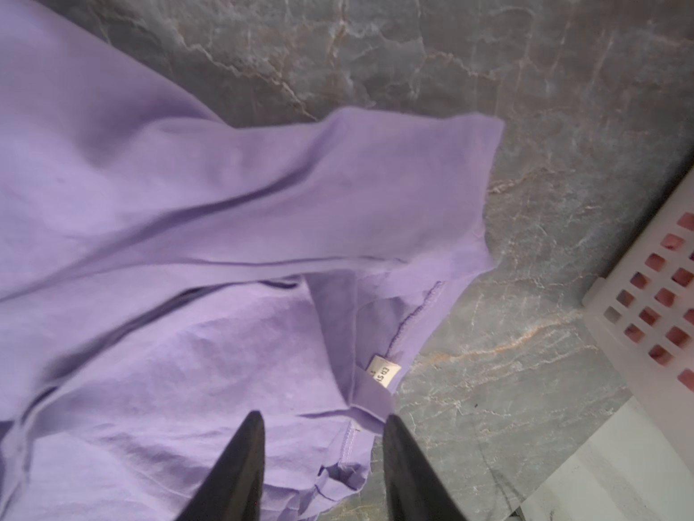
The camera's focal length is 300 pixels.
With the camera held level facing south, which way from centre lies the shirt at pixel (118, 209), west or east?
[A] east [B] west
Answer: [A]
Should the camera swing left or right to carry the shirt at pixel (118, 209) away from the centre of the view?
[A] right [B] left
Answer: [A]
